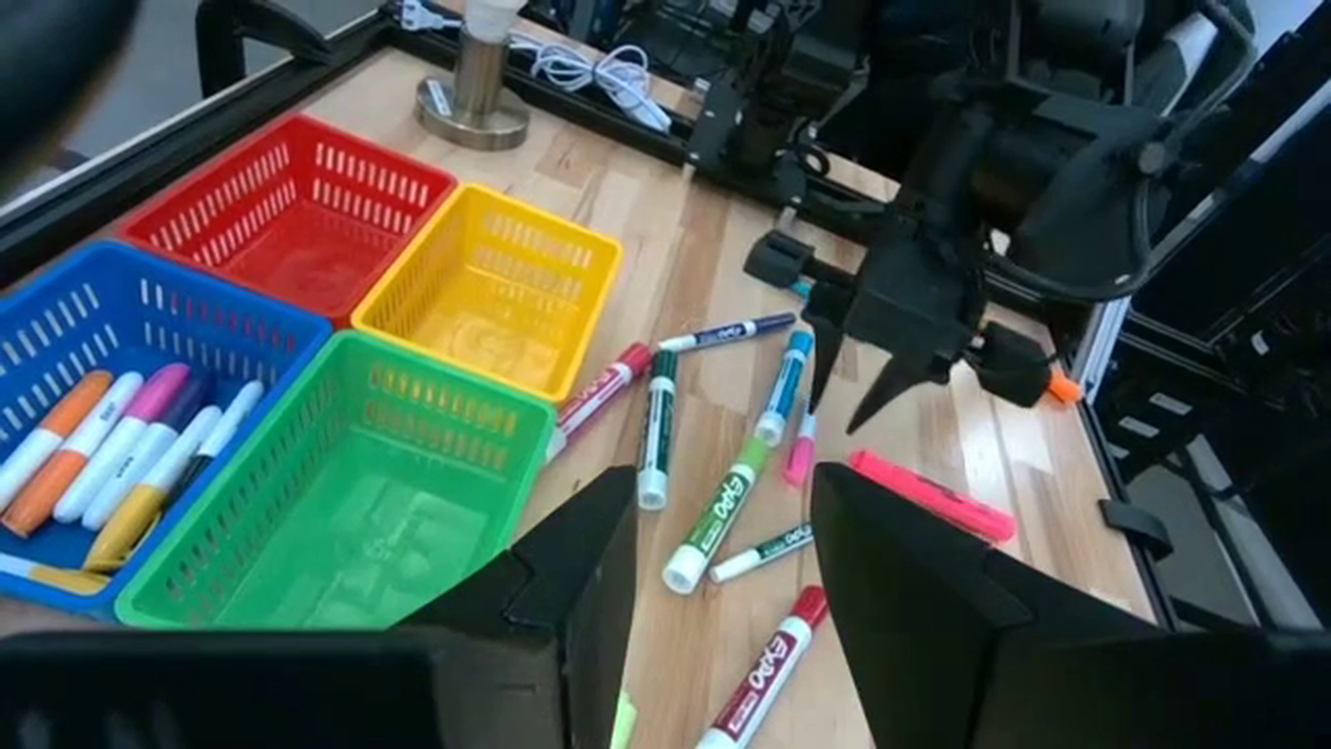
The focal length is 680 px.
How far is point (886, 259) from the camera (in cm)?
35.4
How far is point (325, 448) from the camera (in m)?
0.331
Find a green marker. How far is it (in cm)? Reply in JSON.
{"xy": [695, 552], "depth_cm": 35.7}
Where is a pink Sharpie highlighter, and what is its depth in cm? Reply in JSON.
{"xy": [949, 500], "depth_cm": 45.5}
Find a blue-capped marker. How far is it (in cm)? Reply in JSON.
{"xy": [770, 433], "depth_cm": 43.9}
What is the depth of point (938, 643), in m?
0.067
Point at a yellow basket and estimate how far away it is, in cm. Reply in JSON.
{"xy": [487, 298], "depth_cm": 45.3}
